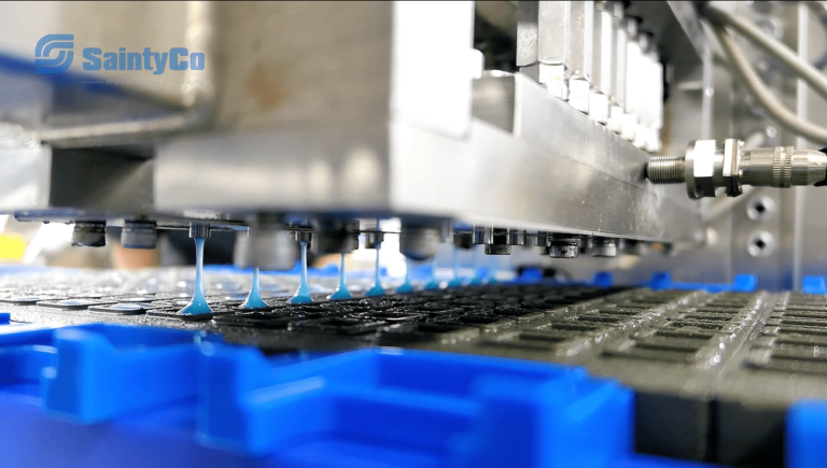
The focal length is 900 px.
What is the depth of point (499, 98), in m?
0.259
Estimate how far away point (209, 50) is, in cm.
23.3
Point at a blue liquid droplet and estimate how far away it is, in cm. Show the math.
Pixel: (198, 291)
Endpoints: (195, 314), (200, 238)
Size in pixels = sqrt((200 - 195)^2 + (314 - 238)^2) = 76 px
Real size: about 2.8 cm
Depth = focal length * real size / size in pixels = 900 * 2.8 / 76 = 33.2 cm
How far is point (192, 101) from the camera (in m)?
0.233
